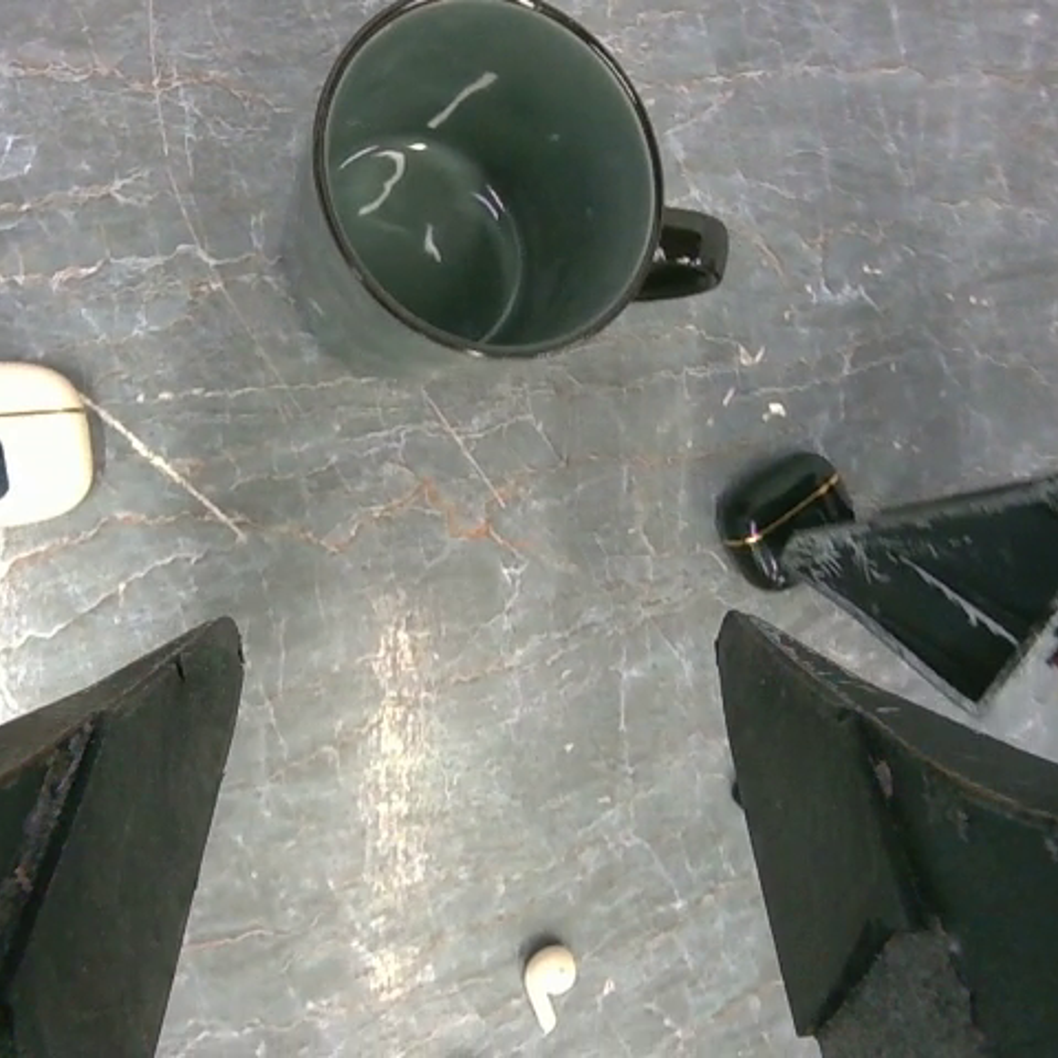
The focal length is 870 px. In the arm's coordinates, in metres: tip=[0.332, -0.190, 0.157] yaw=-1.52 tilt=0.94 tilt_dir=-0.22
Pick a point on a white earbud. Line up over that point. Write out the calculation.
White earbud: pixel (552, 970)
Where the gripper would land: (331, 593)
Offset right in the image ≈ 0.077 m
Offset up in the image ≈ -0.136 m
Image right, in the arm's axes = (cos(yaw), sin(yaw)) = (cos(-1.52), sin(-1.52)) = (0.051, -0.999)
Image up, in the arm's axes = (-sin(yaw), cos(yaw)) = (0.999, 0.051)
Move = offset right × image right + offset up × image up = 0.077 × (0.051, -0.999) + (-0.136) × (0.999, 0.051) = (-0.132, -0.084) m
Target = tip + move = (0.332, -0.190) + (-0.132, -0.084) = (0.200, -0.274) m
Distance to move = √((-0.132)² + (-0.084)²) = 0.156 m
Lined up to begin with (within 0.02 m)? 0.156 ≥ 0.02, so no
